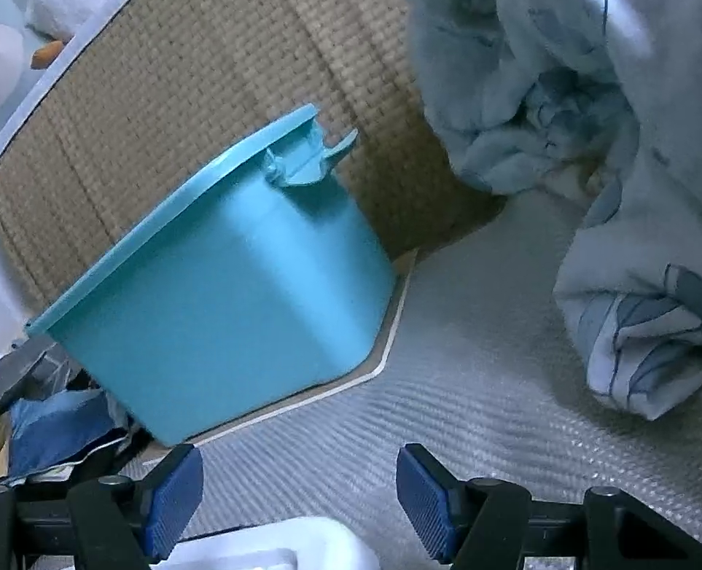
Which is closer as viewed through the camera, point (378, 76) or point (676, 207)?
point (676, 207)

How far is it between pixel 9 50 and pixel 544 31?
2.497ft

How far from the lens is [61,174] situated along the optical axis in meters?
0.612

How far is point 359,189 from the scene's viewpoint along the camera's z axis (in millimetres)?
524

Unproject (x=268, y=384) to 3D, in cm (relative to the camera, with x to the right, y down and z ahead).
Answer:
(-5.5, 6.7, 35.9)

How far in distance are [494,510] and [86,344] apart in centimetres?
36.8

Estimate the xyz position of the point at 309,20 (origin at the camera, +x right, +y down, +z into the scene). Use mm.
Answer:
(-36, -263, 493)

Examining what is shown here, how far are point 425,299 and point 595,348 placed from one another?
20.9 cm

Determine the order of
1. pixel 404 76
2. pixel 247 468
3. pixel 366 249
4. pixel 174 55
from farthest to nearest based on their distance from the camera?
pixel 174 55, pixel 404 76, pixel 366 249, pixel 247 468

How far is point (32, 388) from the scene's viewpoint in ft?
1.937

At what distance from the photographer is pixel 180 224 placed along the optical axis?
30.2cm

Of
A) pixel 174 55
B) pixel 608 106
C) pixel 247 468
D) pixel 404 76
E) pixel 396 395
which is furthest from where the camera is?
pixel 174 55

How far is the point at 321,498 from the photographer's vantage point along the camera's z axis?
23.8 cm

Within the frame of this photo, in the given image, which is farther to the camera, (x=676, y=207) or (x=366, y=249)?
(x=366, y=249)

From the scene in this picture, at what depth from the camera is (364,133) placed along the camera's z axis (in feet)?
1.673

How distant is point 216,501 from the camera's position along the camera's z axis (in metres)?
0.293

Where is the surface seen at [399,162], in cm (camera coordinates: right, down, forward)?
(4.7, -11.7, 50.8)

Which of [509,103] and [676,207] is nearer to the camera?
[676,207]

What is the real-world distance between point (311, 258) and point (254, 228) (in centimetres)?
4.2

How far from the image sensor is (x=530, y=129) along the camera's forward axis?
1.032 feet

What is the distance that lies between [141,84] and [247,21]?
0.474 ft

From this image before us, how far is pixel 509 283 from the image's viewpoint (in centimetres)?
30.5
